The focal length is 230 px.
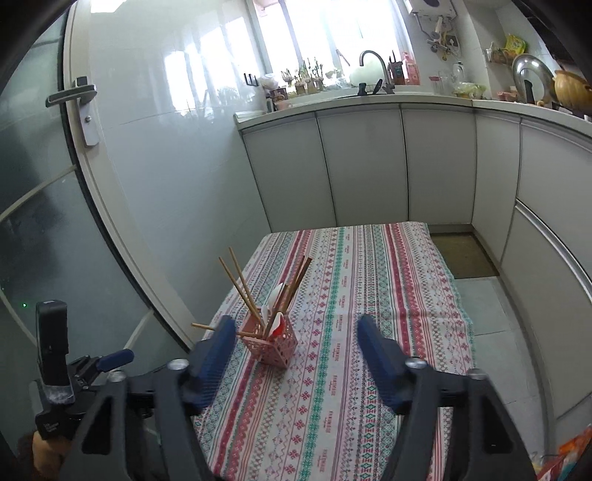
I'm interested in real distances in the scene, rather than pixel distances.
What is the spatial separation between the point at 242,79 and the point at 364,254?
122.8 cm

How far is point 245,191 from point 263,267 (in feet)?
1.87

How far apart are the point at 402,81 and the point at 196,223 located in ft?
5.13

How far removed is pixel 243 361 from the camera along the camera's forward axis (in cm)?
44.3

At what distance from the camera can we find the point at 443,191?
977 mm

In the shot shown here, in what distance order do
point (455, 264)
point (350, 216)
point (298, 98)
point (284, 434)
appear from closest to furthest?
point (284, 434), point (455, 264), point (350, 216), point (298, 98)

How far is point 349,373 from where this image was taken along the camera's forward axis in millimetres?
376

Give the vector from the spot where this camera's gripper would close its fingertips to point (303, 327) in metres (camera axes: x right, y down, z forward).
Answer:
(0.012, 0.111, 0.359)

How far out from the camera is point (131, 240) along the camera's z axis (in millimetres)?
394

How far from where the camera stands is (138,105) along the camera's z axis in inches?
17.79

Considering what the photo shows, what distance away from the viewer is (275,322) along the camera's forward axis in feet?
1.20

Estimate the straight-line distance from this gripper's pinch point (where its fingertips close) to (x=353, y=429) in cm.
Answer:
29.9

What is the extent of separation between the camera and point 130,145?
46.4 cm

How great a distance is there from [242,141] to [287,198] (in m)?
0.41

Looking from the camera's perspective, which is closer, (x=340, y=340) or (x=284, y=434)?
(x=284, y=434)

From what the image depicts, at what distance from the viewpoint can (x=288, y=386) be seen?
0.38 metres

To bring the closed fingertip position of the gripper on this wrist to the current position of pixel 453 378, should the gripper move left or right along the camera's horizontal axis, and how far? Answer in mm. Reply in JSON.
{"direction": "right", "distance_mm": 64}

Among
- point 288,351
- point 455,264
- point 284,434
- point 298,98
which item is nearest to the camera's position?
point 284,434

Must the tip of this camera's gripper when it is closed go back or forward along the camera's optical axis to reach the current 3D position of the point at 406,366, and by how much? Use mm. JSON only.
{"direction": "back", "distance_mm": 51}

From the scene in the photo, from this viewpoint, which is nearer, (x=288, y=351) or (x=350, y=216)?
(x=288, y=351)

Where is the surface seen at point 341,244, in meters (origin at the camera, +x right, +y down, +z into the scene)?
(0.142, -0.051, 0.723)

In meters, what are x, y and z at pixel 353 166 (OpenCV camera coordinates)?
(0.280, -0.464, 1.036)

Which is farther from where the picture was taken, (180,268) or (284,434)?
(180,268)

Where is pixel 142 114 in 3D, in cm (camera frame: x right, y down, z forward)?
(-48.1, -45.5, 47.6)

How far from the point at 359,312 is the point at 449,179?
95.0 cm

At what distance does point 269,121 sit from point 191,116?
407mm

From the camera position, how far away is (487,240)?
2.805 feet
